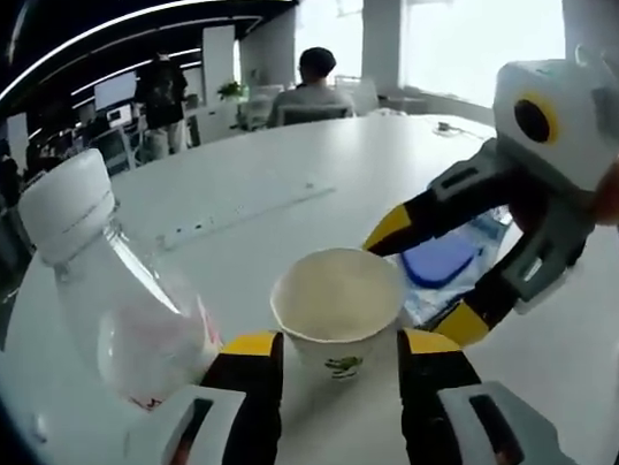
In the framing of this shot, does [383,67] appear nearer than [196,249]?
No

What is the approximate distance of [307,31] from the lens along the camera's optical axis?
309.7 cm

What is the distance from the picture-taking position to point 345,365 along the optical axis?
4.99 inches

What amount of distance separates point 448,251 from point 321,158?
1.286 ft

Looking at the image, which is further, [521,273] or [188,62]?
[188,62]

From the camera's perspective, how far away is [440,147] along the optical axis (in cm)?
64.5

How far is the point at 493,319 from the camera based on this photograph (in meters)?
0.089

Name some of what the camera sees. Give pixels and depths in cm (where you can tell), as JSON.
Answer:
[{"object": "clear plastic bottle", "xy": [114, 280]}, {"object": "white paper cup", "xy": [338, 309], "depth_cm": 16.3}, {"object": "round white table", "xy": [241, 193], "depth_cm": 41.9}]

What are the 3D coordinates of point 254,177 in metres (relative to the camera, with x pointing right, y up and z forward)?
(-0.111, 0.109, 0.476)

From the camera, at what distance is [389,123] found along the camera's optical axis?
940 millimetres

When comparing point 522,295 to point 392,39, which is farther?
point 392,39

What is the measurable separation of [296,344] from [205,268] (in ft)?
0.609

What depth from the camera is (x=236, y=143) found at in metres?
0.742

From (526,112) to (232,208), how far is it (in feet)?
1.248

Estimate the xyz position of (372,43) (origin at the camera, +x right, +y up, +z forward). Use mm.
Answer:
(685, 2270, 2205)

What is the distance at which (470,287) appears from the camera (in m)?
0.203

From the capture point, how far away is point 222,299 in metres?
0.228

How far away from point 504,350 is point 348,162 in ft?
1.531
